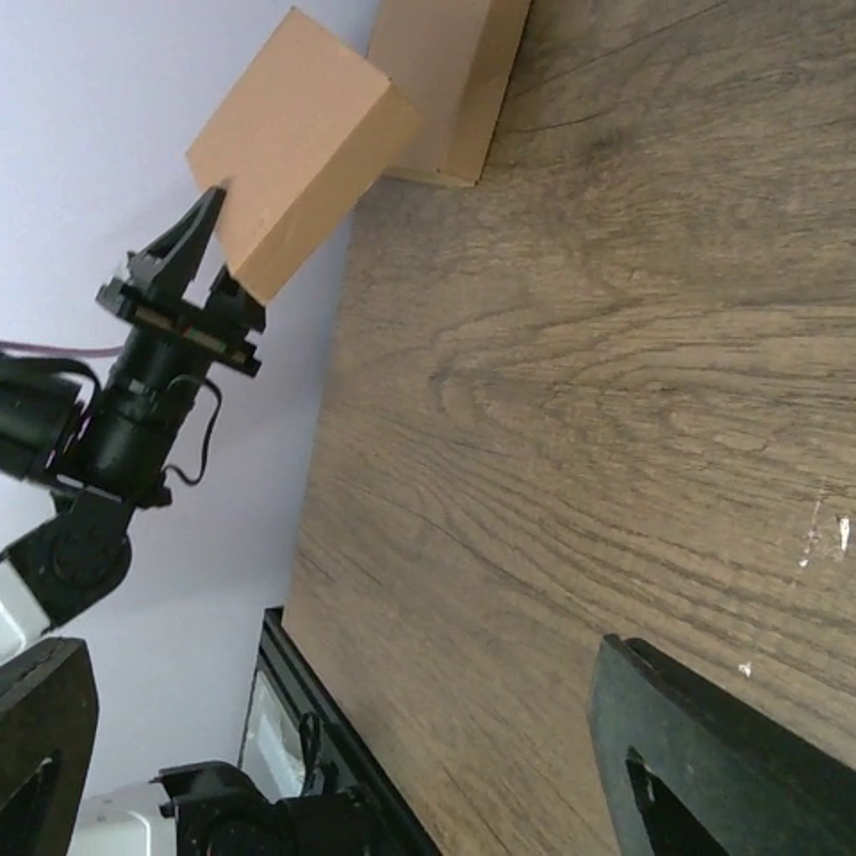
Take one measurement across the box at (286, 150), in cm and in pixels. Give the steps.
True size ≈ 12.9 cm
Edge pixels: (217, 234), (362, 60)
Size in pixels = √((362 − 217)² + (234 − 60)²) = 226 px
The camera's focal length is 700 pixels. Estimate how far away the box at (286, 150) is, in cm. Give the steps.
Distance from the camera = focal length × true size / size in pixels = 700 × 12.9 / 226 = 40.0 cm
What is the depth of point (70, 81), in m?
0.625
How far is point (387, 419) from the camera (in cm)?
55.9
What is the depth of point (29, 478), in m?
0.424
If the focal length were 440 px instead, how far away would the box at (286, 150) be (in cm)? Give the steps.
Distance from the camera = focal length × true size / size in pixels = 440 × 12.9 / 226 = 25.1 cm
